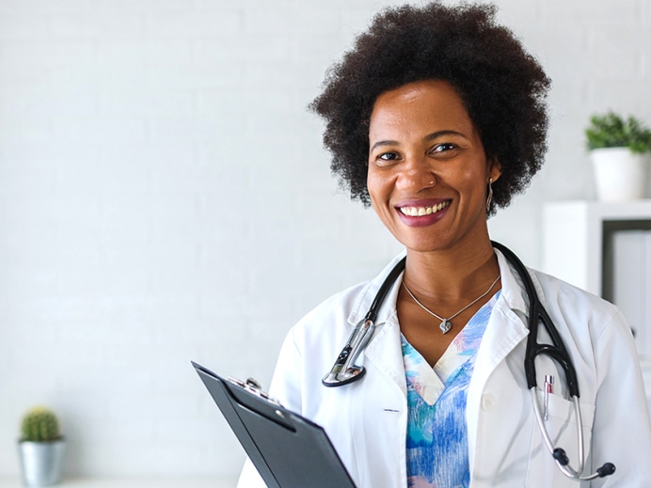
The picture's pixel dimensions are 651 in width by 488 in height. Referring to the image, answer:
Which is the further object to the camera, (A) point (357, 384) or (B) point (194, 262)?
(B) point (194, 262)

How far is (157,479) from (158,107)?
121 cm

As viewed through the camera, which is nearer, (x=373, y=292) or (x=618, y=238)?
(x=373, y=292)

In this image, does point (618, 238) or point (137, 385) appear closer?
point (618, 238)

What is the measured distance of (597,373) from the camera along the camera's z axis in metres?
1.22

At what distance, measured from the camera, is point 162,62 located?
257 centimetres

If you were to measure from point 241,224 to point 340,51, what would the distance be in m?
0.64

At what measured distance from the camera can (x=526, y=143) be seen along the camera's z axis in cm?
141

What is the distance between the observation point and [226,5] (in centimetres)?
255

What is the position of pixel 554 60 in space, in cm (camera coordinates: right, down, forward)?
(72, -58, 248)

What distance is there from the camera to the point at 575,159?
250cm

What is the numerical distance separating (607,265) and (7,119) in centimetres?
193

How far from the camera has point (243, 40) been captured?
8.37ft

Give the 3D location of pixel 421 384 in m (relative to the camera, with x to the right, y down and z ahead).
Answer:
(0.15, 0.22, 1.25)

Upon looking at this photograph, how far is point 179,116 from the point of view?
8.43ft

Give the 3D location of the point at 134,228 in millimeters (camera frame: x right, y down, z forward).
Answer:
(-619, -49, 2592)

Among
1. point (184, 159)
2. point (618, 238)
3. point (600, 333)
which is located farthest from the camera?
point (184, 159)

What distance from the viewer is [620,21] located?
2.46 m

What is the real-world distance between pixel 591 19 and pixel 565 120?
325mm

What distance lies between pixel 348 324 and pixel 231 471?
140cm

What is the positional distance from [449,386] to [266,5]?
168 cm

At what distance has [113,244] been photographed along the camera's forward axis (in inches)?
102

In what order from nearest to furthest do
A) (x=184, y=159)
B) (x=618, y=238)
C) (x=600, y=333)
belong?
(x=600, y=333) < (x=618, y=238) < (x=184, y=159)
